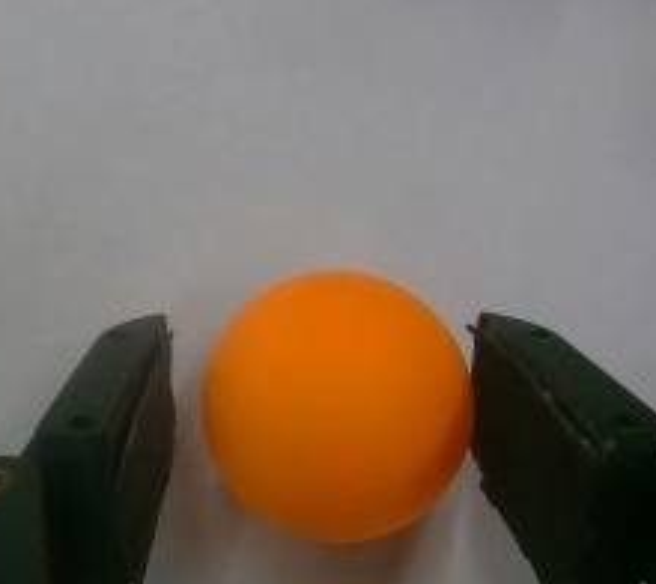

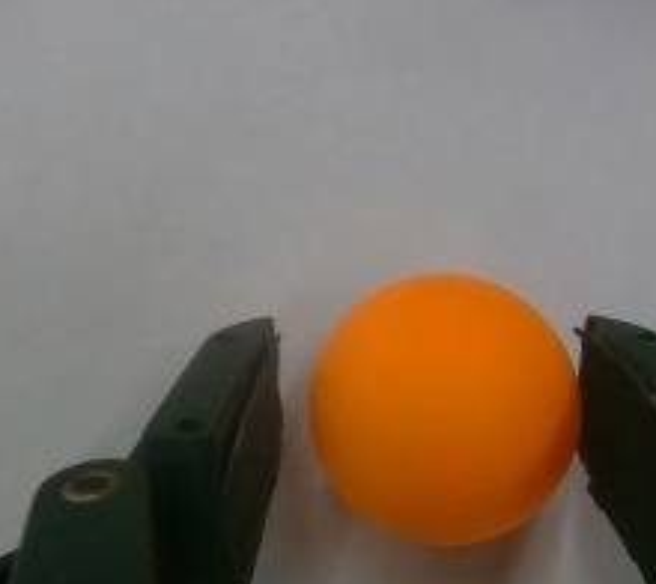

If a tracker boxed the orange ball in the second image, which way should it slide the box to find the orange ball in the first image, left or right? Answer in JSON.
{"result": "left"}
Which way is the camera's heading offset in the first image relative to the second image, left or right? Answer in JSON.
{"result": "right"}
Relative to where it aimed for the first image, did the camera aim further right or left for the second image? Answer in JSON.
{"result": "left"}
